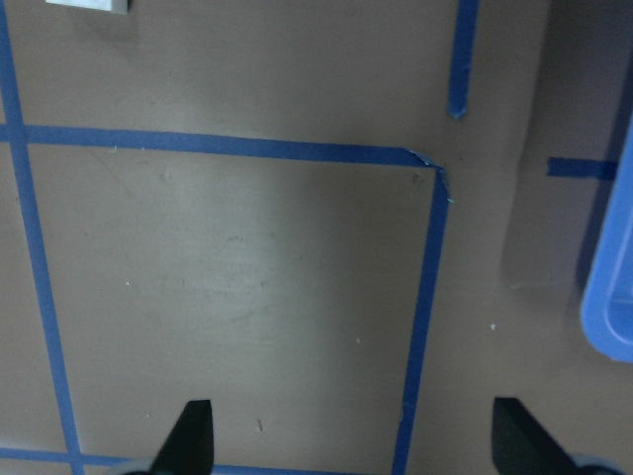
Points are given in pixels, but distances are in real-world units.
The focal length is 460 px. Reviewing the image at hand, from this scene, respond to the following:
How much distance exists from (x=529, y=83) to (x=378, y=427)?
243 mm

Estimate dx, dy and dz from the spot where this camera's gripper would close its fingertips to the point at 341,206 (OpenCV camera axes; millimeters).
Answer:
(1, -77, 108)

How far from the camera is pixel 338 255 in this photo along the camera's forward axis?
0.917ft

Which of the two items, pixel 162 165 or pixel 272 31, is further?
pixel 162 165

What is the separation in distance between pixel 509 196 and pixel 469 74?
0.237ft

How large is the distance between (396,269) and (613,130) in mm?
140

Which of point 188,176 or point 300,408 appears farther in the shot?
point 300,408

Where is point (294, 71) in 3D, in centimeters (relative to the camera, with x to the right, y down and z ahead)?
(-1.3, -8.9, 24.3)

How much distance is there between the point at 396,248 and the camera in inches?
10.89

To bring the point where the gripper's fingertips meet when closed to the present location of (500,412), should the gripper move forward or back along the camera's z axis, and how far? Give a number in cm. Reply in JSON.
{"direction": "back", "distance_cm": 2.3}

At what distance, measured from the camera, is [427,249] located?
0.907ft

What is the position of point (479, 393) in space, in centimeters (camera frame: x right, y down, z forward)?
(10.9, 10.5, 31.3)

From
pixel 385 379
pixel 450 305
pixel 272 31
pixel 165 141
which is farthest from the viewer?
pixel 385 379

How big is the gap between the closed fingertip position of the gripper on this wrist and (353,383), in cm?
15.9

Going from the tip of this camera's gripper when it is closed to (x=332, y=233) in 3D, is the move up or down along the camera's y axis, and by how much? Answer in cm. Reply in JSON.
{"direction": "up", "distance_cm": 6.1}

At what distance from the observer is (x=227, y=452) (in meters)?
0.34

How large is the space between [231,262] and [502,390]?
20.2cm

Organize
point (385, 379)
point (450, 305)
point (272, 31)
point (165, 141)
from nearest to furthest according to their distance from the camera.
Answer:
1. point (272, 31)
2. point (165, 141)
3. point (450, 305)
4. point (385, 379)

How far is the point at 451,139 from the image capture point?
9.93 inches

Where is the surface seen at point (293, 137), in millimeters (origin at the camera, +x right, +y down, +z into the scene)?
(-14, -57, 255)

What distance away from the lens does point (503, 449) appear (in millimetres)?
136

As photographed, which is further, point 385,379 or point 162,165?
point 385,379

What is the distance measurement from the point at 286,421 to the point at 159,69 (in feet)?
0.80

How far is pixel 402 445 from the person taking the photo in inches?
13.08

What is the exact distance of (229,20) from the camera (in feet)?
0.77

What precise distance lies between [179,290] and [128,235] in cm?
4.6

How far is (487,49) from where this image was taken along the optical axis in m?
0.23
